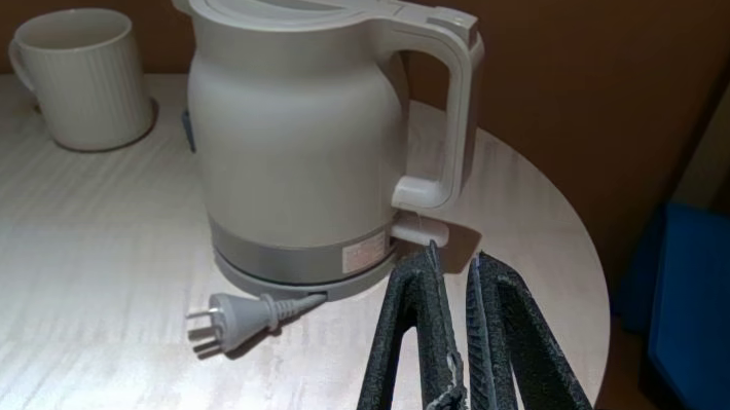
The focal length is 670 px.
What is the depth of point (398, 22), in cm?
34.7
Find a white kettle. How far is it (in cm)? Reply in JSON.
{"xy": [309, 119], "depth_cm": 36.1}
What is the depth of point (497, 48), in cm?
70.6
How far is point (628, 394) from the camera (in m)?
0.780
